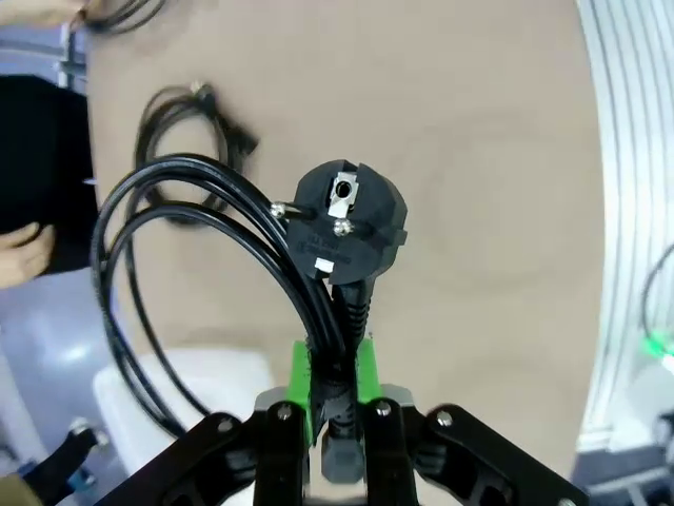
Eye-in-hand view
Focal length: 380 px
Determine whether the spot at pixel 83,306 is located at a distance greater than 40 inches from the camera. Answer yes or no. yes
In terms of distance to the camera, which is greater: the spot at pixel 460,105 or the spot at pixel 262,151? the spot at pixel 262,151
How far is the spot at pixel 75,368 from where the picture was taken? 72.0 inches
The spot at pixel 234,444 and the spot at pixel 550,293: which of them is farther from the lens? the spot at pixel 550,293
Would the spot at pixel 211,425 be more than 2 inches from the camera in this shot? Answer yes or no. yes
Please estimate how far the spot at pixel 83,306 lies from the spot at pixel 262,151. 71.9 inches
What's the length of the vector from the spot at pixel 211,425 to the spot at pixel 550,293? 13.9 inches
